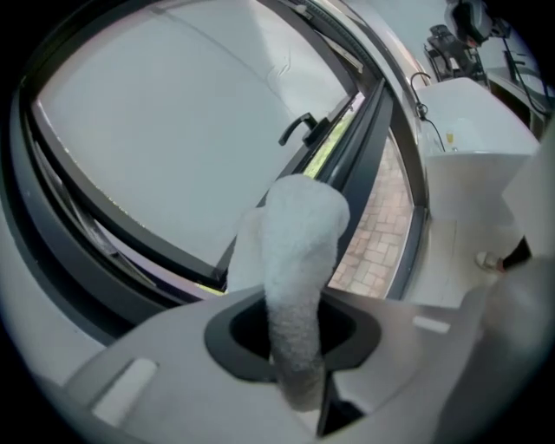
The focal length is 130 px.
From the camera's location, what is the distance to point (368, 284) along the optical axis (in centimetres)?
76.8

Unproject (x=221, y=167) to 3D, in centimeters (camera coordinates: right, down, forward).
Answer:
(-9.5, -8.4, 19.3)

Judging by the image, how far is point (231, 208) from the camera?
211 millimetres

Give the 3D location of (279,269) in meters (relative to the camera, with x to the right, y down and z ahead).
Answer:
(0.000, 0.034, 0.085)

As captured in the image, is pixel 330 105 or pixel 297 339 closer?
pixel 297 339

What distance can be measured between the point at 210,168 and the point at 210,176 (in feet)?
0.04

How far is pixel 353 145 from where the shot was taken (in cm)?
16.0

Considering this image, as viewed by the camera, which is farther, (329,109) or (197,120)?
(329,109)

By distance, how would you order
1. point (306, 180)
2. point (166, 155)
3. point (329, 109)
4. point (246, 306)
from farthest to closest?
1. point (329, 109)
2. point (166, 155)
3. point (306, 180)
4. point (246, 306)

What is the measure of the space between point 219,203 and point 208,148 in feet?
0.30

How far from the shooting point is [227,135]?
18.7 centimetres

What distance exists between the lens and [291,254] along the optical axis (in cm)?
8.5

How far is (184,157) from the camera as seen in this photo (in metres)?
0.16

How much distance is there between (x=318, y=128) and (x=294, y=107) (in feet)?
0.25

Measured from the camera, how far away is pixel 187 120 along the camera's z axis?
15.0 centimetres

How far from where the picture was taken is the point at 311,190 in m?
0.10

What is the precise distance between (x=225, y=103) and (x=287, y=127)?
0.420 feet
